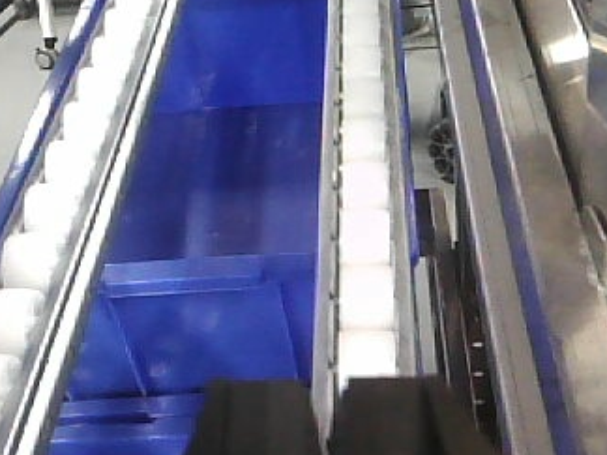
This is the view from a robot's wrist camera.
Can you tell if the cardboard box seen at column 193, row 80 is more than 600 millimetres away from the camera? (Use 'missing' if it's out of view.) missing
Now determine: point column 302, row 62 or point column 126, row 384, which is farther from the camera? point column 302, row 62
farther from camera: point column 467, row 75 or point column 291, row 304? point column 291, row 304
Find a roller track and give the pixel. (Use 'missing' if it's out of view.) column 362, row 148
